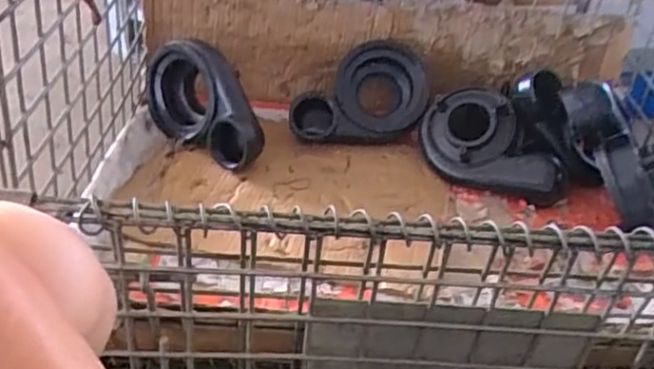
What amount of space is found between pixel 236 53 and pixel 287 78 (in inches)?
3.64

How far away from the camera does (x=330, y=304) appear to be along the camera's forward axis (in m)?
0.535

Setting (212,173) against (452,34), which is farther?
(452,34)

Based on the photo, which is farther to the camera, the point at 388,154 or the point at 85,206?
the point at 388,154

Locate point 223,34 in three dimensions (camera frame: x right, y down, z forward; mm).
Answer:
(-162, -235, 1013)

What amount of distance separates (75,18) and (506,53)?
0.633 meters

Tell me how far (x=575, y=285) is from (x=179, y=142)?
1.967 feet

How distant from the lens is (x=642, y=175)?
813mm

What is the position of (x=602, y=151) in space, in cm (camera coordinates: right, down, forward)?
(35.6, -4.2, 83.2)

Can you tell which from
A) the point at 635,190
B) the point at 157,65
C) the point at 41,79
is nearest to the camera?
the point at 41,79

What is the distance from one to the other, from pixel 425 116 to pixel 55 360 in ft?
2.400

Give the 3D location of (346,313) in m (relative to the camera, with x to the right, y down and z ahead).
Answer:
(0.016, 0.108, 0.537)

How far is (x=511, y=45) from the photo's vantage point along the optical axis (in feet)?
3.241

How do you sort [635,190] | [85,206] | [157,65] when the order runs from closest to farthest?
[85,206] → [635,190] → [157,65]

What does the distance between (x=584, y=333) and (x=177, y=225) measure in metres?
0.351

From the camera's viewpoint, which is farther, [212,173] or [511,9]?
[511,9]

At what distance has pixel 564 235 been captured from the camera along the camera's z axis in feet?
1.611

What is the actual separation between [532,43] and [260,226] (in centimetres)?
68.0

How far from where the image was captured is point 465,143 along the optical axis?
0.896m

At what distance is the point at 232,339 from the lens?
579 mm

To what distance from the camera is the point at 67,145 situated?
675 millimetres

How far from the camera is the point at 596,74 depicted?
1.027 meters

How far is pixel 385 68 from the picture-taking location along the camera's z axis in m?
1.006
